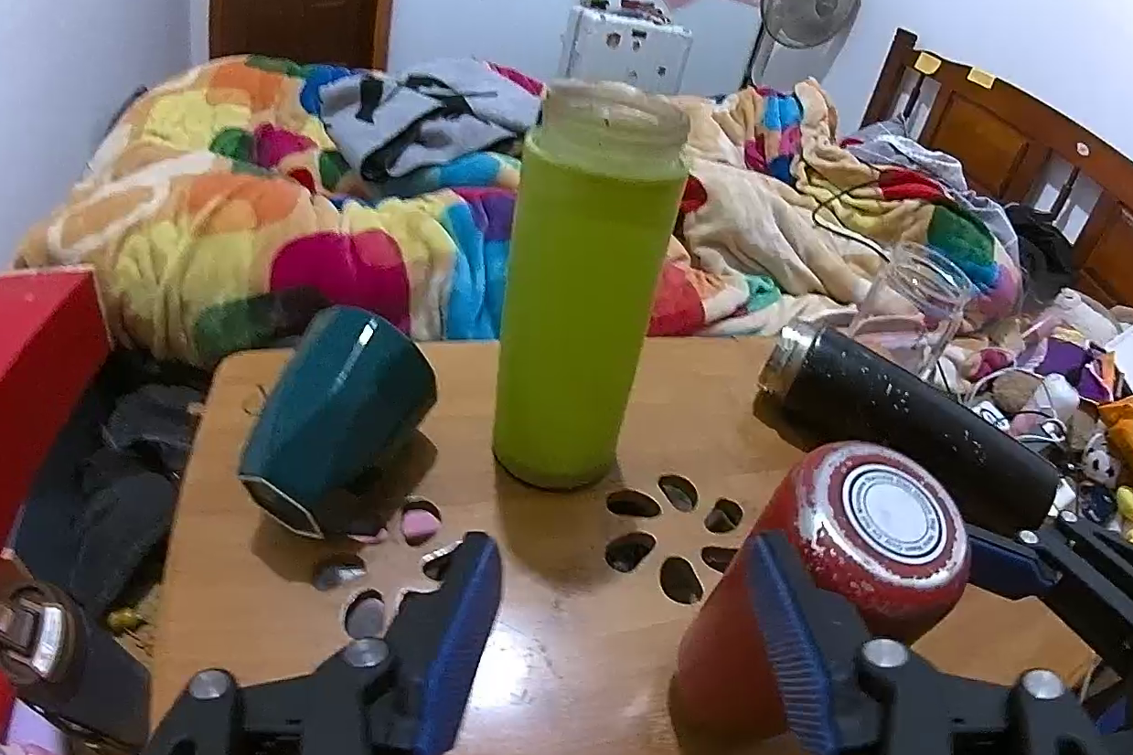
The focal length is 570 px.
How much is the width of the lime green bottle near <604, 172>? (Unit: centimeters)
Roughly 5.7 cm.

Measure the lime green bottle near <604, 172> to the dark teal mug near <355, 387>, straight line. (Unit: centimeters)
Looks like 13.2 cm.

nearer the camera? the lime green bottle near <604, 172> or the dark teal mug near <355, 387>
It's the lime green bottle.

